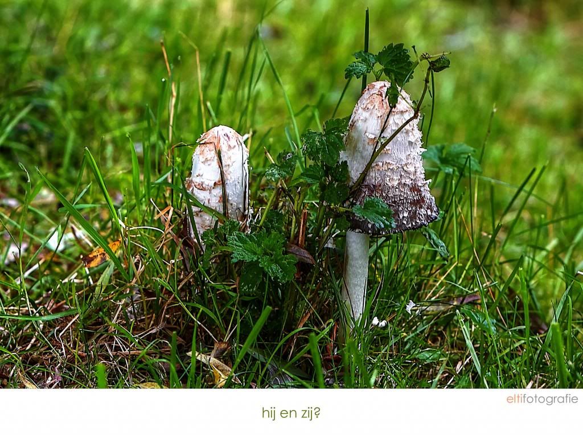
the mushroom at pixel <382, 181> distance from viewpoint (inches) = 25.2
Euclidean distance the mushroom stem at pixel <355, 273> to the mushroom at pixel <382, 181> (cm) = 8.2
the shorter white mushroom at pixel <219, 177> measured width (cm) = 4.1
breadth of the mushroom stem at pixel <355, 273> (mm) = 17
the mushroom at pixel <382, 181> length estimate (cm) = 15.8
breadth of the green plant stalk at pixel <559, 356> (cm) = 0.7
